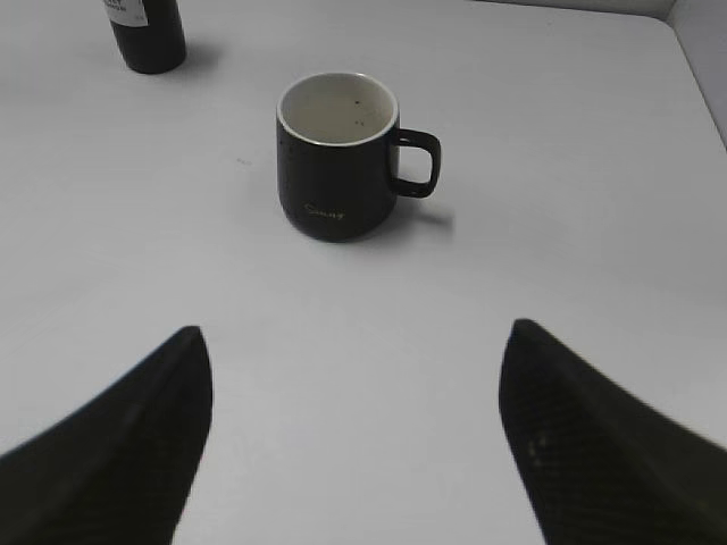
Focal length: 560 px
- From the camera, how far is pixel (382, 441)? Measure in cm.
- Approximately 31.2 cm.
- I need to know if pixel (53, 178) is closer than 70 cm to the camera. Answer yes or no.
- yes
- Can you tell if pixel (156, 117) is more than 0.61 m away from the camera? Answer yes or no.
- no
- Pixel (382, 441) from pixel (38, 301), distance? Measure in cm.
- roughly 23.7 cm
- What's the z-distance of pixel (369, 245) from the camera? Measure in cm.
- Estimated at 39.9 cm.
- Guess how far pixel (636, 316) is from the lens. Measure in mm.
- About 369 mm.
